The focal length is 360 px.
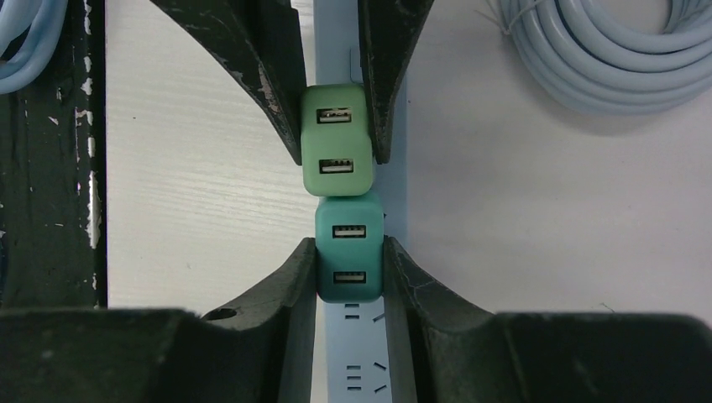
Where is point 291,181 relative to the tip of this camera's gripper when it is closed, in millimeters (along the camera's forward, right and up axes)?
(59, -34, 29)

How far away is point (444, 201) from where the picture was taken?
207mm

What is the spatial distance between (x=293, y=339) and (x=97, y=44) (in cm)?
21.8

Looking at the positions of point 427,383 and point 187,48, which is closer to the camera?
point 427,383

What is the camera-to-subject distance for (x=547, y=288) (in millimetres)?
212

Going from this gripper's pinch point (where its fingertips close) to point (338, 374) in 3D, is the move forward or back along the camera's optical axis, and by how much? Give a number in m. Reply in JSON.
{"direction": "forward", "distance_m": 0.042}

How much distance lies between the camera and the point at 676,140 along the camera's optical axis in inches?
7.70

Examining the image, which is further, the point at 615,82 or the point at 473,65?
the point at 473,65

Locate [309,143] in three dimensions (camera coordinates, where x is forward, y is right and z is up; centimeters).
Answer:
(13.0, -1.6, 2.1)

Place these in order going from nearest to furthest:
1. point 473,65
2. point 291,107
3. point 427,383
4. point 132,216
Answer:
point 427,383 < point 291,107 < point 473,65 < point 132,216

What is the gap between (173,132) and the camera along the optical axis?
208 mm

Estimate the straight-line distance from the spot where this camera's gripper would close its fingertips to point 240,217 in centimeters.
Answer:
9.2

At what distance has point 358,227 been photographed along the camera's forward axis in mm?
135

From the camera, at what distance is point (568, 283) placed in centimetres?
21.1

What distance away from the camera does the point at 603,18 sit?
0.487ft

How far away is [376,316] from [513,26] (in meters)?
0.158

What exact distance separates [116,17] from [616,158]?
287 mm

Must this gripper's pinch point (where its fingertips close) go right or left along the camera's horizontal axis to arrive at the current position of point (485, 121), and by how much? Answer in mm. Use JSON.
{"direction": "right", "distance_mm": 74}

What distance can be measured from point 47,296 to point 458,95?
278mm

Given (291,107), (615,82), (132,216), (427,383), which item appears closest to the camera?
(427,383)

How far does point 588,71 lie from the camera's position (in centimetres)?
15.5

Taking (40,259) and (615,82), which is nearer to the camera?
(615,82)

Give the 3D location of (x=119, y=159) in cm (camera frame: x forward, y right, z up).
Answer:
(21.2, -13.8, 2.6)

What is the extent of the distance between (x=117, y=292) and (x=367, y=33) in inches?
8.88

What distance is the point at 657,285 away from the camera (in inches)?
8.22

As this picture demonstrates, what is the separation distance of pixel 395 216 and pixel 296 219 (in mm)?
63

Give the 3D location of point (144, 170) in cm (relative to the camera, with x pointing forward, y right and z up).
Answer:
(21.2, -12.3, 1.9)
